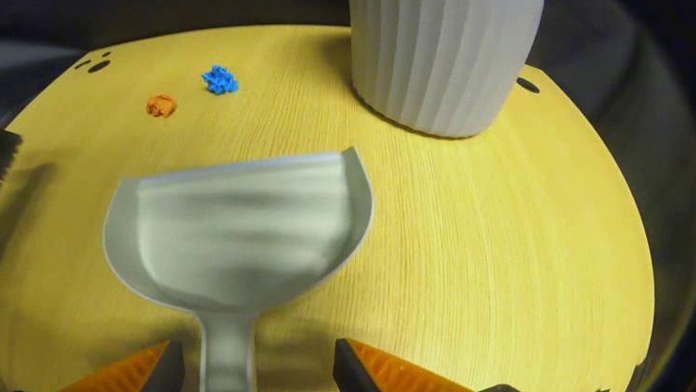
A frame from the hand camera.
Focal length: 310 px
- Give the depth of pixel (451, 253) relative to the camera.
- Roughly 221 millimeters
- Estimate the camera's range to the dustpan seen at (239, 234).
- Roughly 205 millimeters
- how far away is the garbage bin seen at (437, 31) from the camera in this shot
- Roughly 207 millimeters
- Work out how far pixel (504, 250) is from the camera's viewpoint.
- Roughly 228 millimeters
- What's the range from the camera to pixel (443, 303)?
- Roughly 195 millimeters
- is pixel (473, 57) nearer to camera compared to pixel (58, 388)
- Nope
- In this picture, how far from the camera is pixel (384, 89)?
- Roughly 278 millimeters
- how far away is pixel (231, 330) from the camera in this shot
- Roughly 147 millimeters
